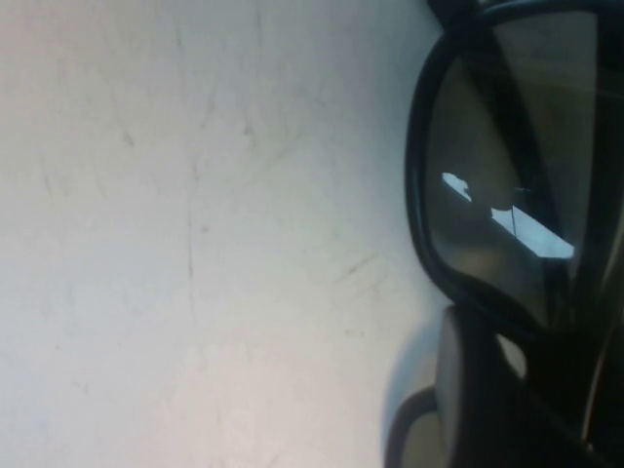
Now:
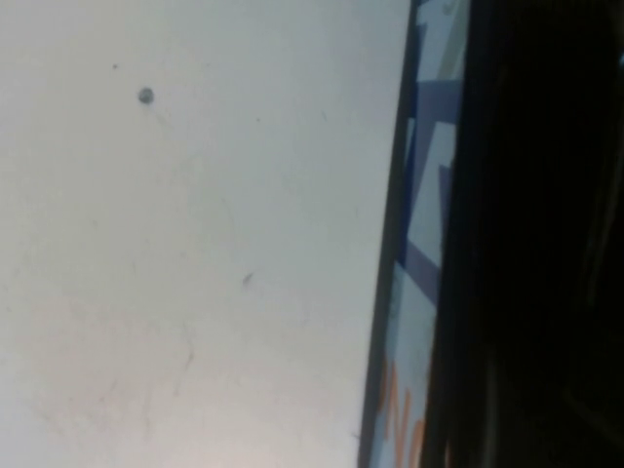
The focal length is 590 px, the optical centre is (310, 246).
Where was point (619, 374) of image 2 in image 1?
on the gripper
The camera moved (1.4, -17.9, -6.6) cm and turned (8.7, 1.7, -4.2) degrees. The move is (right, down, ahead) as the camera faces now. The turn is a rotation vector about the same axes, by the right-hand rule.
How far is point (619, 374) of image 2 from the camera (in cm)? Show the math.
In image 1: it moves with the camera, so can't triangulate
Depth by eye ≈ 9.2 cm
